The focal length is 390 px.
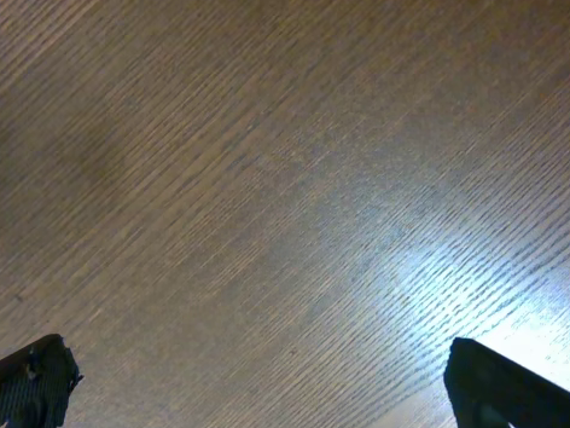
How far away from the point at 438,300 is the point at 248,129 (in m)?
0.141

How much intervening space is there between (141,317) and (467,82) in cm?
20.8

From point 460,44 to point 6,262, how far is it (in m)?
0.252

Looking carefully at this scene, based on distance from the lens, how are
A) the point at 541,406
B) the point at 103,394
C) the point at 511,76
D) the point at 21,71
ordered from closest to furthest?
the point at 541,406
the point at 21,71
the point at 103,394
the point at 511,76

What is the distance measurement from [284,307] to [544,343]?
160 mm

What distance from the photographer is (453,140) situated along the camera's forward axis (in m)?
0.214

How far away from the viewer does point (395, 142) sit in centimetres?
20.8

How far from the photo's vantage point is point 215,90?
0.612 ft

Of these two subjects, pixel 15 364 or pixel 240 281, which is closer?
pixel 15 364

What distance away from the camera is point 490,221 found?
0.225m

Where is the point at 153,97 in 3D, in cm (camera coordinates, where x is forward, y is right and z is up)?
(18.1, -6.2, 5.5)

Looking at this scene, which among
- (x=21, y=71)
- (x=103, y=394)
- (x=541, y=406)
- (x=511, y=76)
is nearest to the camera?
(x=541, y=406)

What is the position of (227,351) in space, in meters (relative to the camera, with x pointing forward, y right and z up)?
(0.205, -0.031, -0.072)

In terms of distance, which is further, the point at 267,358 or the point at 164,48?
the point at 267,358

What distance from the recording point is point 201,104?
18.6 centimetres

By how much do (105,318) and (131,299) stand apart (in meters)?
0.016

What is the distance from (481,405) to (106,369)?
17.6 cm

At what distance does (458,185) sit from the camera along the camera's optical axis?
218mm

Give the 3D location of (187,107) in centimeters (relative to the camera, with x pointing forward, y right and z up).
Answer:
(18.5, -4.7, 5.1)

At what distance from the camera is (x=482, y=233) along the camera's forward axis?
22.5cm

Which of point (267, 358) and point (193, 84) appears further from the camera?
point (267, 358)

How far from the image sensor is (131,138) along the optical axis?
0.182m

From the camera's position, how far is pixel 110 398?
195mm
